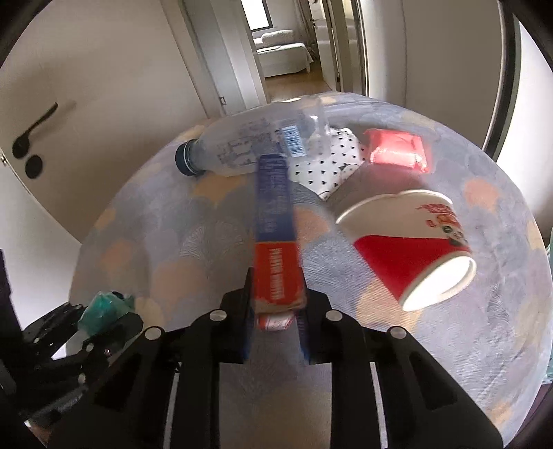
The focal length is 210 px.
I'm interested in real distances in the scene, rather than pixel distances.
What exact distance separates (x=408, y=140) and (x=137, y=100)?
2.501ft

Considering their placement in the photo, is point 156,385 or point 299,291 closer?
point 156,385

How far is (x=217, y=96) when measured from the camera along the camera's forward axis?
6.224 feet

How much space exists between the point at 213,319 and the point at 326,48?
9.094 feet

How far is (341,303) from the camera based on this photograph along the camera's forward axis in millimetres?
121

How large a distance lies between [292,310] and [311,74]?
368.0 centimetres

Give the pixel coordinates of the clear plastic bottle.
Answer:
(235, 149)

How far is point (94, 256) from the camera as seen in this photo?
0.654 ft

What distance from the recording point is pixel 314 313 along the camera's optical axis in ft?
0.25

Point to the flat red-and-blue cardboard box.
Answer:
(277, 242)

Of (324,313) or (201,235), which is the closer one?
(324,313)

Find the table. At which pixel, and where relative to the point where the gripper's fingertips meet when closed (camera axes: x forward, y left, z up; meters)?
[173, 242], offset (0.048, 0.095, 0.020)

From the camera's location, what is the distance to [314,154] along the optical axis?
0.539 ft

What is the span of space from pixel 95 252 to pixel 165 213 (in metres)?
0.13

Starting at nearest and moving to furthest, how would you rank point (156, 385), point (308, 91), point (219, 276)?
point (156, 385), point (219, 276), point (308, 91)

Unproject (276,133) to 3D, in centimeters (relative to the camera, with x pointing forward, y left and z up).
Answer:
(15.1, 0.0, 6.8)

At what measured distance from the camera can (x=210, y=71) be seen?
1653 millimetres

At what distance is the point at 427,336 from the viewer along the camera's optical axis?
92 millimetres

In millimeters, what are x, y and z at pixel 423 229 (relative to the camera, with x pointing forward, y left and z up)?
(96, -80, -3)

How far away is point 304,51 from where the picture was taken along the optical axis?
8.324 ft
